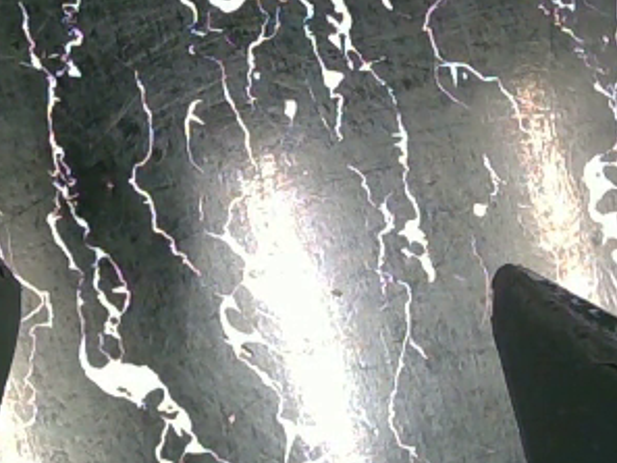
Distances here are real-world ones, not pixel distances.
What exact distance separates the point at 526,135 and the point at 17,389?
0.744 ft

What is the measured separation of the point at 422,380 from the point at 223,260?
0.097 m

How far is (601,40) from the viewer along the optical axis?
0.349 m

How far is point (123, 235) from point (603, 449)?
225 millimetres

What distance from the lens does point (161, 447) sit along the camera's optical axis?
314 mm

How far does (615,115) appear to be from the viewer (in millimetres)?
353

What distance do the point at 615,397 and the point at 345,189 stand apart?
22.4 cm

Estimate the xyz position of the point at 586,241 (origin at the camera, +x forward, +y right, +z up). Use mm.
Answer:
(354, 119, -4)

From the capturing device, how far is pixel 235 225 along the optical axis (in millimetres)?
315

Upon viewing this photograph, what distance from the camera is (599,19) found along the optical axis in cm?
34.8

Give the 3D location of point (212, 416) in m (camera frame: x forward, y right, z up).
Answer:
(0.318, -0.037, -0.071)

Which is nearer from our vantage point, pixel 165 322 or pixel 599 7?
pixel 165 322

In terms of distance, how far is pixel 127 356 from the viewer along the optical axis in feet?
1.011

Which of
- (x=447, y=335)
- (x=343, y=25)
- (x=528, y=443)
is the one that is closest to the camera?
(x=528, y=443)

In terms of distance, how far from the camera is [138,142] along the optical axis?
0.995ft

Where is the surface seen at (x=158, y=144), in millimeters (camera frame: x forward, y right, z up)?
(305, -57, 33)

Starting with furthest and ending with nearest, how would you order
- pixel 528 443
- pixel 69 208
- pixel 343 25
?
pixel 343 25 > pixel 69 208 > pixel 528 443

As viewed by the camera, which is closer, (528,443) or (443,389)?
(528,443)

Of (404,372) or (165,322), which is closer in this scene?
(165,322)

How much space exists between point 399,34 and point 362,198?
0.068 m

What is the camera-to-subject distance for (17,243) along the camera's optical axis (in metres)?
0.295

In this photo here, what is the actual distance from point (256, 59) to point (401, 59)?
0.197ft

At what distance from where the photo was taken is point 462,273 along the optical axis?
340mm
